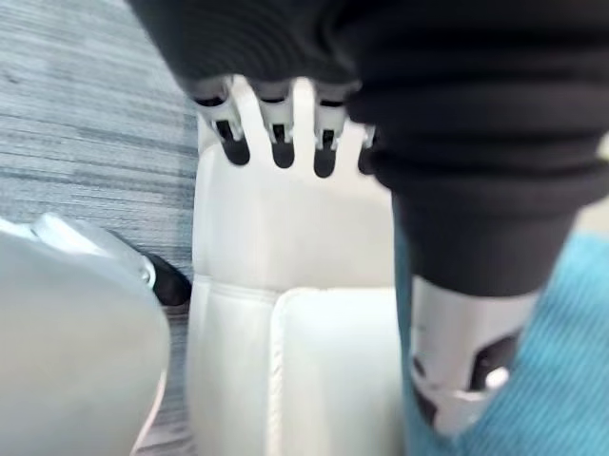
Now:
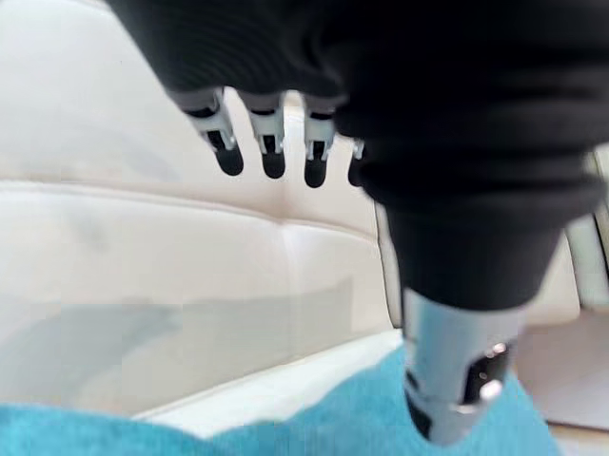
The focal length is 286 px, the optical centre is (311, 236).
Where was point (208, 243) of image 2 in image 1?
hidden
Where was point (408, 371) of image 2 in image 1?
on the gripper
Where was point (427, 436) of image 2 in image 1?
on the gripper
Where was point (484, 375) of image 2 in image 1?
on the gripper
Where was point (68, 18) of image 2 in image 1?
out of view
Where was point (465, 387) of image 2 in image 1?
on the gripper
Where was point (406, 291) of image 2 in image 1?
on the gripper
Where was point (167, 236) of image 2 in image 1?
hidden
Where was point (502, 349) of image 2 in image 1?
on the gripper
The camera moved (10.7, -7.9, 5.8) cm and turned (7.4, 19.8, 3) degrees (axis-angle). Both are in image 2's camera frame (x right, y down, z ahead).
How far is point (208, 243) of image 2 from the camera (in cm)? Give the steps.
Match in image 1: hidden, so can't triangulate
Depth by eye ≈ 31.6 cm
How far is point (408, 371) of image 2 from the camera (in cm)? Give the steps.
Match in image 1: it moves with the camera, so can't triangulate
Depth by eye ≈ 8.3 cm
